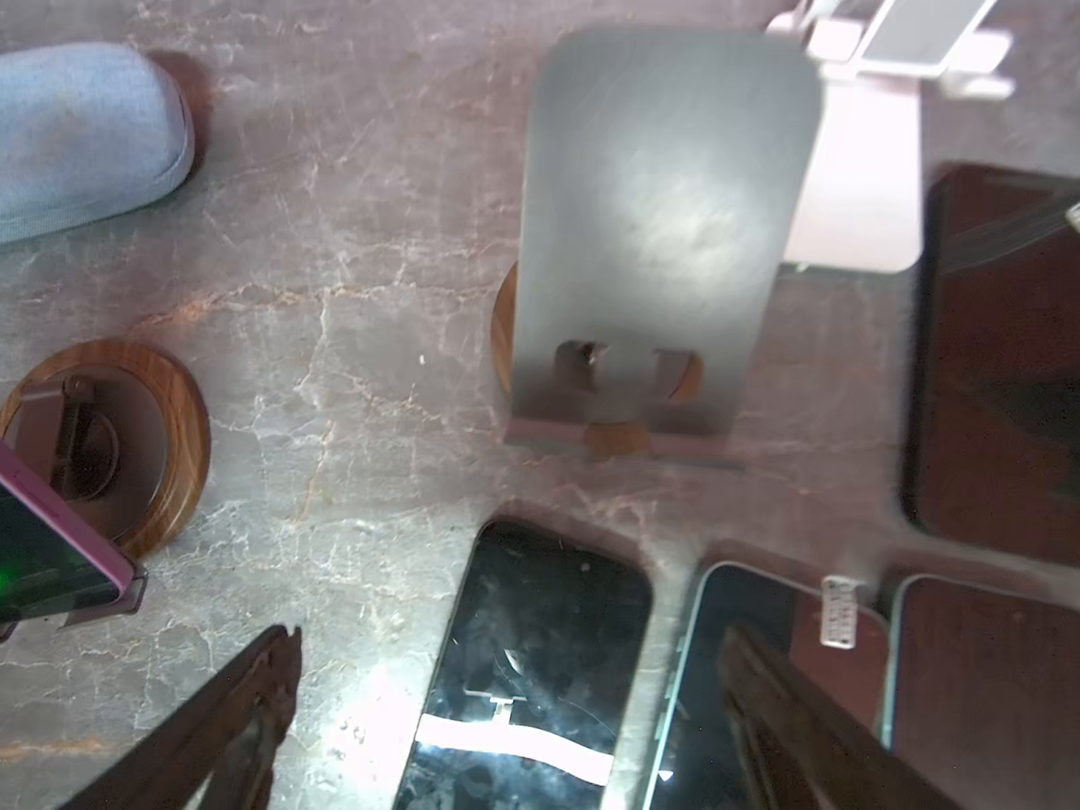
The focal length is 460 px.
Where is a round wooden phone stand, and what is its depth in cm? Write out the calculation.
Pixel: (113, 403)
Endpoints: (46, 359), (196, 504)
Size in pixels = √((196 - 46)² + (504 - 359)²) = 209 px
Physical size ≈ 9.0 cm
Distance = focal length × physical size / size in pixels = 460 × 9.0 / 209 = 19.8 cm
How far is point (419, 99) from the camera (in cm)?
21.6
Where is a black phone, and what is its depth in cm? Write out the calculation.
Pixel: (518, 727)
Endpoints: (439, 659), (622, 716)
Size in pixels = √((622 - 439)² + (716 - 659)²) = 192 px
Physical size ≈ 7.1 cm
Distance = focal length × physical size / size in pixels = 460 × 7.1 / 192 = 17.0 cm
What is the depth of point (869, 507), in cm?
18.3
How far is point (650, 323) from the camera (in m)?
0.13
